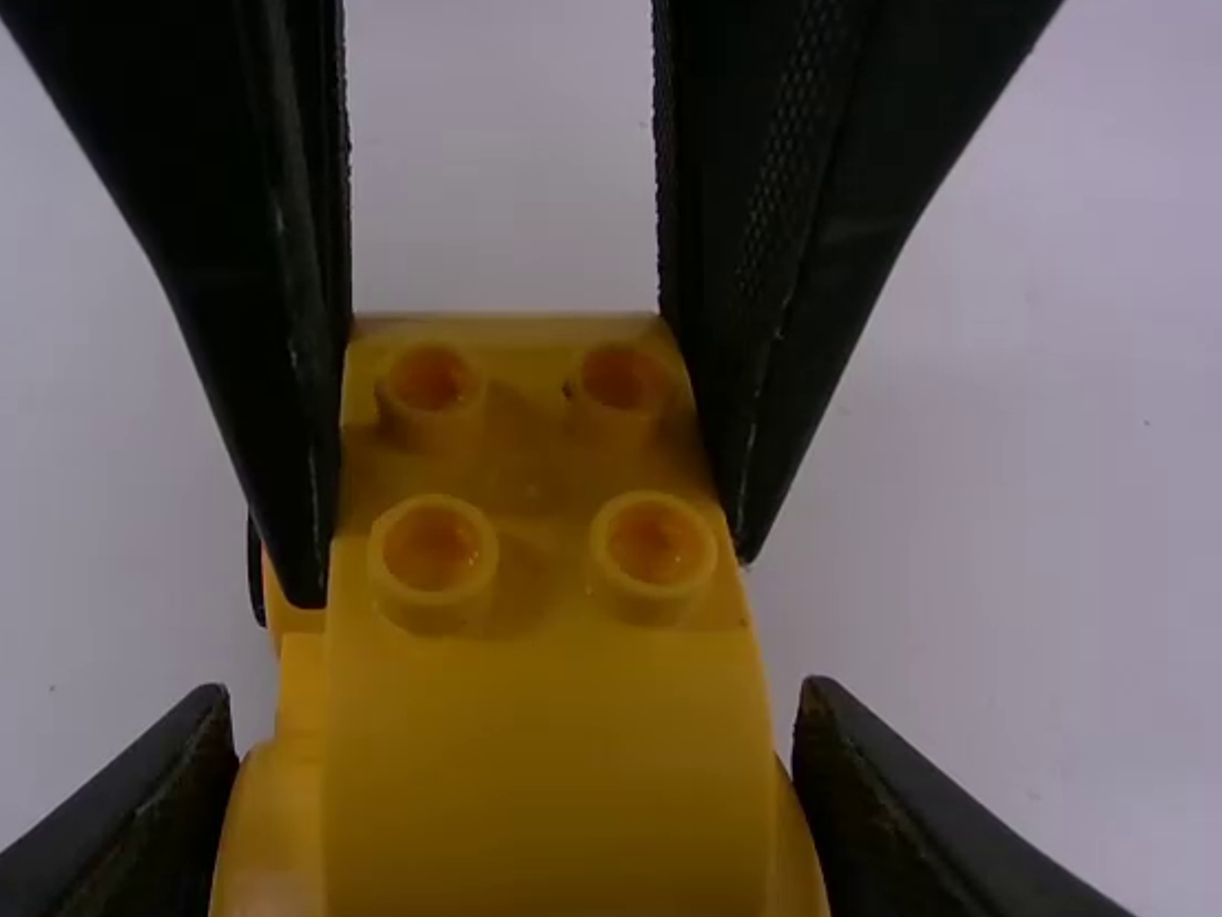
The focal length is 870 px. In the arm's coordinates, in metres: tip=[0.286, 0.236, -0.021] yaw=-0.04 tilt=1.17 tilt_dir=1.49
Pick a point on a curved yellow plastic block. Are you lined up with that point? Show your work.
Curved yellow plastic block: at (521, 751)
Spot straight below the gripper: (522, 742)
Offset right in the picture ≈ -0.002 m
Offset up in the picture ≈ -0.013 m
Picture right, in the arm's axes = (cos(yaw), sin(yaw)) = (cos(-0.04), sin(-0.04)) = (0.999, -0.040)
Picture up, in the arm's axes = (-sin(yaw), cos(yaw)) = (0.040, 0.999)
Move = offset right × picture right + offset up × picture up = -0.002 × (0.999, -0.040) + (-0.013) × (0.040, 0.999) = (-0.003, -0.013) m
Goal = tip + move = (0.286, 0.236) + (-0.003, -0.013) = (0.283, 0.223) m
Distance to move = √((-0.003)² + (-0.013)²) = 0.013 m
Lined up (within 0.02 m)? 0.013 < 0.02, so yes
